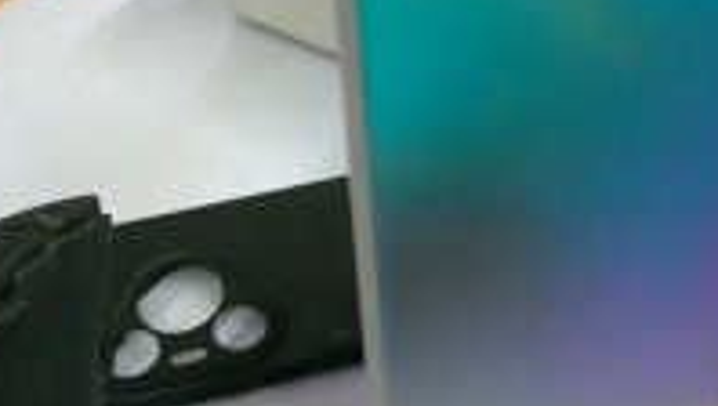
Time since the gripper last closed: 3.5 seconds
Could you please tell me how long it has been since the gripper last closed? It has been 3.5 seconds since the gripper last closed.
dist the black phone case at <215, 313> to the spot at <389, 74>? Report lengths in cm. 16.9 cm.
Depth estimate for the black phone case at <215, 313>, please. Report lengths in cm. 25.9 cm.
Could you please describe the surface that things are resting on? A plain white surface
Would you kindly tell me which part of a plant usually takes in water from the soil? The roots
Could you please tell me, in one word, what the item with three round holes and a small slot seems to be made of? Plastic
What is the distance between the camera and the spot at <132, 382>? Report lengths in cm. 24.4 cm.
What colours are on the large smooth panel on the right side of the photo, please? Teal, blue, grey and purple
